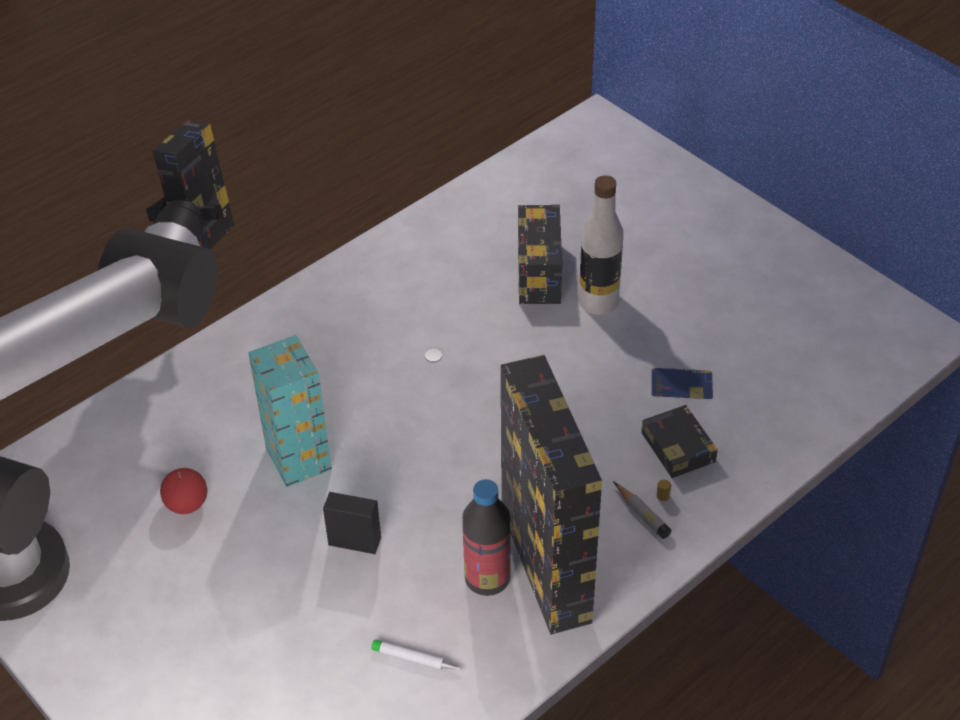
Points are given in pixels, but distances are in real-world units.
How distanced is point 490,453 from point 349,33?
251.8 centimetres

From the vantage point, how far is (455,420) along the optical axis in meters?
2.150

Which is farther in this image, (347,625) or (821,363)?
(821,363)

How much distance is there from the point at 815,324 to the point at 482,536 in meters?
0.689

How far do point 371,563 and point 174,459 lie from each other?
0.329m

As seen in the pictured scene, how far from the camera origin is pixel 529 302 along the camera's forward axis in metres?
2.298

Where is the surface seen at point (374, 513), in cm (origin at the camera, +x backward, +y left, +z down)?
(-195.1, 13.3, 19.4)

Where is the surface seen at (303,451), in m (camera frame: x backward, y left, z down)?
(-2.038, 0.233, 0.121)

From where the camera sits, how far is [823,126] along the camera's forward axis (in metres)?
2.267

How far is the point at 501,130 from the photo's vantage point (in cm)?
405.9

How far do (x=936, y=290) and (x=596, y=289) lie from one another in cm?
50.0

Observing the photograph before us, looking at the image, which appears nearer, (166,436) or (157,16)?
(166,436)

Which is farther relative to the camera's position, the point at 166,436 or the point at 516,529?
the point at 166,436

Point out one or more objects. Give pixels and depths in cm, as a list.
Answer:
- cylinder [663,490]: 203.0 cm
- box [291,410]: 197.2 cm

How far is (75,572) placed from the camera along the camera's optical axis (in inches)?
78.14

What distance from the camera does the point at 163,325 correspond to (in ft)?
11.784

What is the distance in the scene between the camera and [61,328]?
1818 millimetres

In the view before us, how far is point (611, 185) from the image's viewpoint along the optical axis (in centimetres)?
213.1
